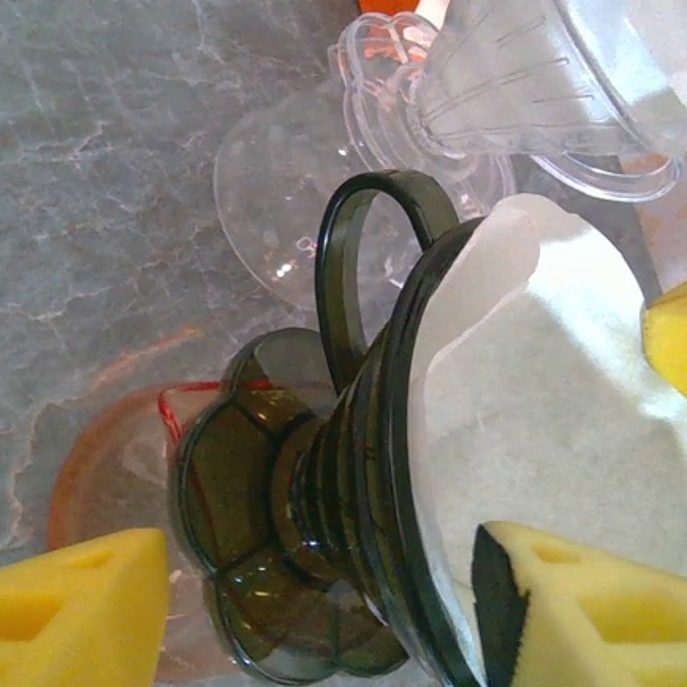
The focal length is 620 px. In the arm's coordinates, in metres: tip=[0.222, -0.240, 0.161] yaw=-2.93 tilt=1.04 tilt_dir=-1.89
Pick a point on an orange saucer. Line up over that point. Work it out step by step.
Orange saucer: at (106, 475)
Where the gripper would land: (20, 568)
Gap right in the picture ≈ 0.024 m
Gap up in the picture ≈ 0.031 m
Picture right, in the arm's axes = (cos(yaw), sin(yaw)) = (cos(-2.93), sin(-2.93)) = (-0.978, -0.210)
Picture up, in the arm's axes = (-sin(yaw), cos(yaw)) = (0.210, -0.978)
Move = gap right × picture right + gap up × picture up = 0.024 × (-0.978, -0.210) + 0.031 × (0.210, -0.978) = (-0.017, -0.035) m
Target = tip + move = (0.222, -0.240) + (-0.017, -0.035) = (0.205, -0.275) m
Distance to move = √((-0.017)² + (-0.035)²) = 0.039 m
Lined up already (within 0.02 m)? 0.039 ≥ 0.02, so no
